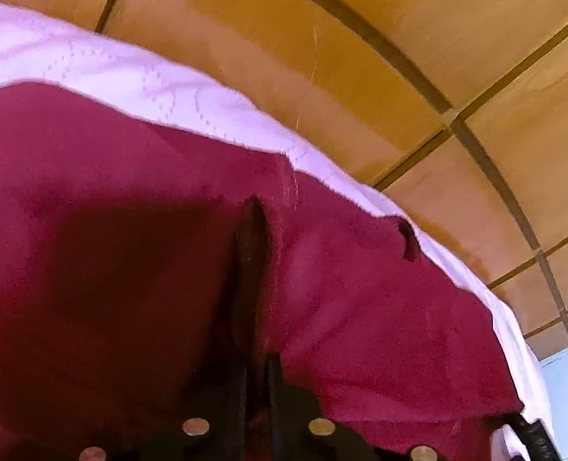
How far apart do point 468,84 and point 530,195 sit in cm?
24.0

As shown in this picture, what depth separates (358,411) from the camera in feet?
0.450

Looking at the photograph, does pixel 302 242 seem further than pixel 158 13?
No

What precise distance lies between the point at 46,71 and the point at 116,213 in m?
0.163

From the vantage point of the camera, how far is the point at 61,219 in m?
0.094

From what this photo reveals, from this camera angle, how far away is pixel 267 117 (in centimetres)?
30.7

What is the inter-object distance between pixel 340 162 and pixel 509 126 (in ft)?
0.818

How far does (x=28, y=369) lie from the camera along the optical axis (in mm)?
66

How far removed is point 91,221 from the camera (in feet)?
0.328

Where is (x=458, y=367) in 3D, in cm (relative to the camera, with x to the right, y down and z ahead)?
(13.3, 9.6, 20.7)

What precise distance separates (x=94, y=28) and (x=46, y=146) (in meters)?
0.297

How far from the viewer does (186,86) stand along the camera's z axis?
9.91 inches

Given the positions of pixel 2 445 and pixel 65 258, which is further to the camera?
pixel 65 258

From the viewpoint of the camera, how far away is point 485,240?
20.56 inches

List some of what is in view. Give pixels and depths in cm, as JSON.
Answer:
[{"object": "wooden floor", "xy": [361, 20], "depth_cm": 29.2}, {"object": "maroon garment", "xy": [81, 267], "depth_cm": 9.1}]

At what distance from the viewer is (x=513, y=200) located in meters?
0.451

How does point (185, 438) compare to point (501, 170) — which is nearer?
point (185, 438)

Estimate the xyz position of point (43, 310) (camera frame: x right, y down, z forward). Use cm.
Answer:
(-7.1, 2.1, 7.7)
